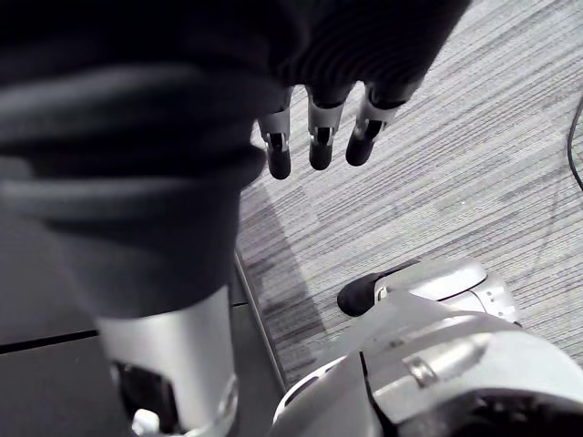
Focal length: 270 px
**From the camera's point of view, which is nearer: the surface at [391, 255] or the surface at [215, 397]?**
surface at [215, 397]

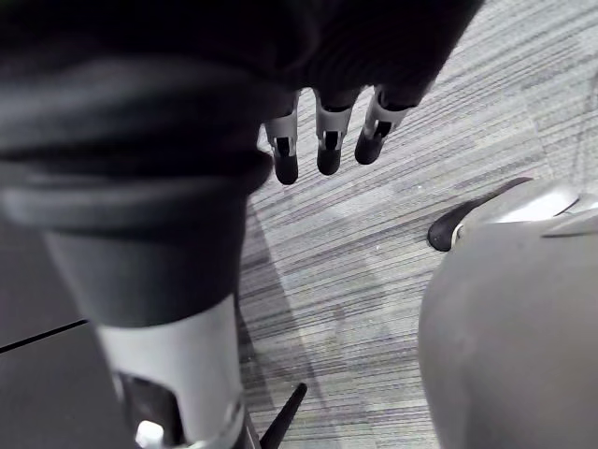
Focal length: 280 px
**From the camera's point of view, which is nearer: the surface at [384, 347] or the surface at [229, 351]?**
surface at [229, 351]

